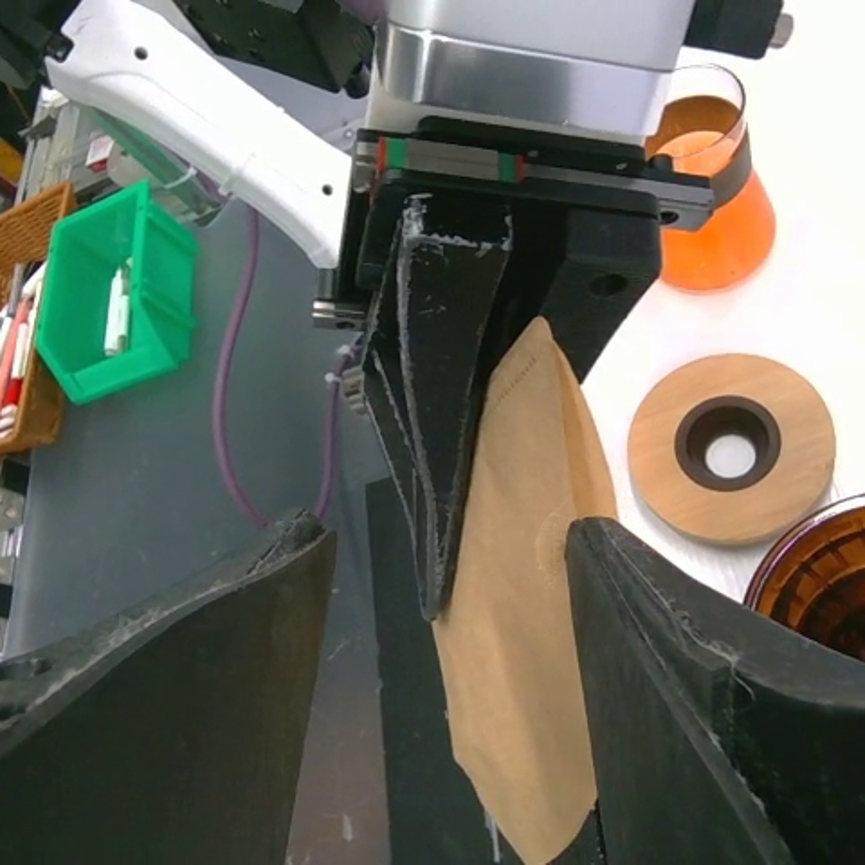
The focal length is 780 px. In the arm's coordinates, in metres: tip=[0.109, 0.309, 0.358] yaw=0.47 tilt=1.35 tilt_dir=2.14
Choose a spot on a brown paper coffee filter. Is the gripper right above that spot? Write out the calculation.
Brown paper coffee filter: at (507, 647)
Where the gripper would land: (702, 713)
Offset right in the picture ≈ -0.007 m
Offset up in the picture ≈ -0.013 m (as if seen from straight overhead; perspective puts the point's pixel above the landing spot)
Picture right, in the arm's axes = (cos(yaw), sin(yaw)) = (cos(0.47), sin(0.47)) = (0.892, 0.453)
Picture up, in the arm's axes = (-sin(yaw), cos(yaw)) = (-0.453, 0.892)
Move = offset right × picture right + offset up × picture up = -0.007 × (0.892, 0.453) + (-0.013) × (-0.453, 0.892) = (0.000, -0.015) m
Target = tip + move = (0.109, 0.309) + (0.000, -0.015) = (0.109, 0.294) m
Distance to move = √(0.000² + (-0.015)²) = 0.015 m
Lined up (within 0.02 m)? 0.015 < 0.02, so yes
